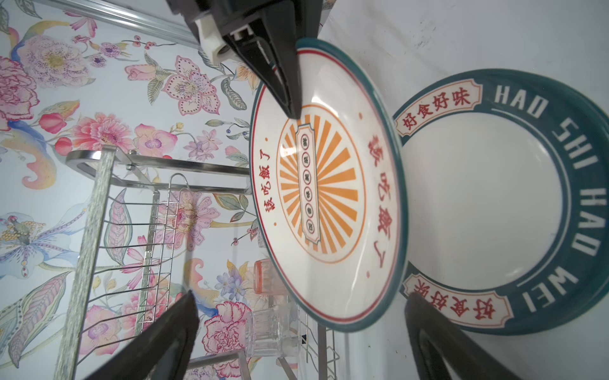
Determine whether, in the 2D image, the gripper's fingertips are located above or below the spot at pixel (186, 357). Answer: The gripper's fingertips appear above the spot at pixel (186, 357) in the 2D image.
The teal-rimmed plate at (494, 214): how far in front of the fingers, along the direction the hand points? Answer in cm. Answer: Along the gripper's pointing direction, the teal-rimmed plate at (494, 214) lies ahead of the fingertips by 7.5 centimetres.
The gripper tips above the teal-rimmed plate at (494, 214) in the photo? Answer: No.
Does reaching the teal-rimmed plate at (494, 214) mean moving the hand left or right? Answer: The lateral correction needed for the teal-rimmed plate at (494, 214) is to the right.
